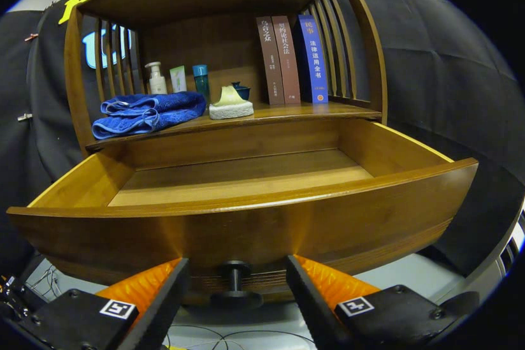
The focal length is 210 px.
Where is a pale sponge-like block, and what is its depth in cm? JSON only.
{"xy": [230, 109], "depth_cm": 30.6}
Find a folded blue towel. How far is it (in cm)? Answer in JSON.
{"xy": [146, 112], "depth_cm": 30.5}
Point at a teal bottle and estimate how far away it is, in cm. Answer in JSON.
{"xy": [201, 78], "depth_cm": 48.4}
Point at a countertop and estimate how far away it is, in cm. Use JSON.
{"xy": [309, 112], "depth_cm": 30.5}
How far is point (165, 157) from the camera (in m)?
0.43
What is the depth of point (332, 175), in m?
0.34
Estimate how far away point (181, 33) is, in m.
0.49
